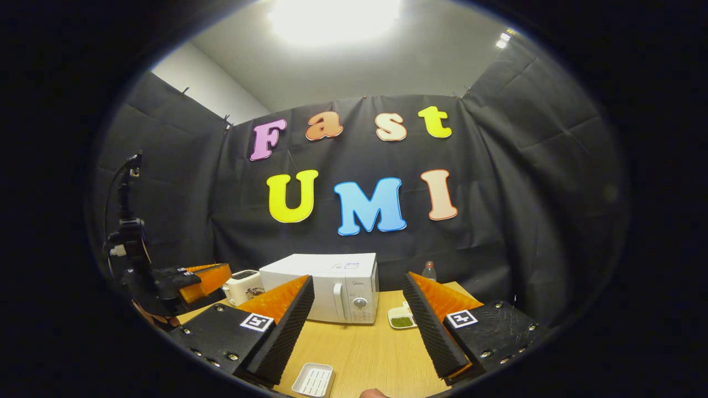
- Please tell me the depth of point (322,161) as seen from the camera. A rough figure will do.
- 95 centimeters, roughly.
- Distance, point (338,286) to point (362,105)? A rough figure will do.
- About 114 centimeters, straight-line.
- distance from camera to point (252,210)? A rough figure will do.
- Somewhere near 93 centimeters.
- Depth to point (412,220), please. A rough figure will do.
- The depth is 85 centimeters.
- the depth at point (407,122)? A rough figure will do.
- Around 94 centimeters.
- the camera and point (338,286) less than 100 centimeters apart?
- yes
